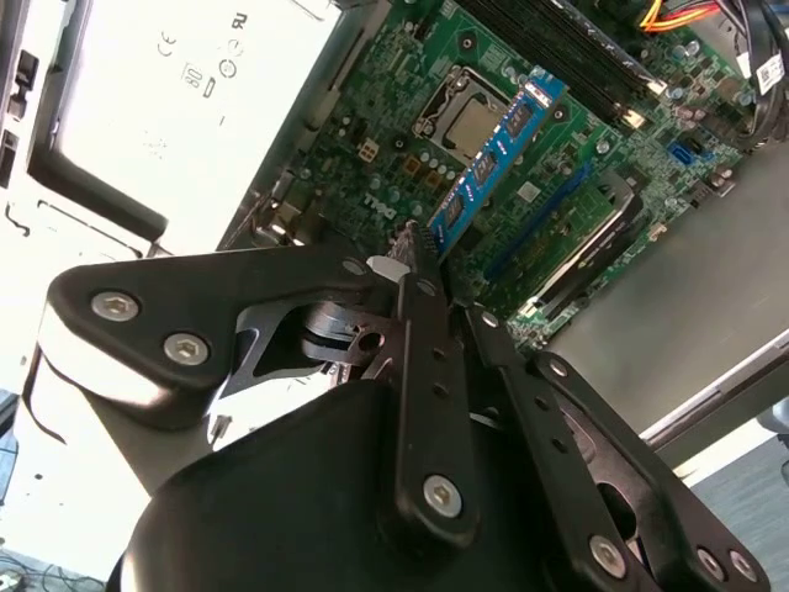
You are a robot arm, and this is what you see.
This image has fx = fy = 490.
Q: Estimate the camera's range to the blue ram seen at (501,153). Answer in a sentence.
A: The distance between the lens and the blue ram seen at (501,153) is 14.8 cm.
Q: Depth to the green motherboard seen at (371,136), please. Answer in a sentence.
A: Along the camera's viewing axis, the green motherboard seen at (371,136) is 33.3 cm out.
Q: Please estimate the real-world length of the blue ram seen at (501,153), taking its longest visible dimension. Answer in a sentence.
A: The overall length of the blue ram seen at (501,153) works out to 5.9 cm.
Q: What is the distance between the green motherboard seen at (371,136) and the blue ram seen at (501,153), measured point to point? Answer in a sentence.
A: The actual distance between the green motherboard seen at (371,136) and the blue ram seen at (501,153) is close to 20.2 cm.
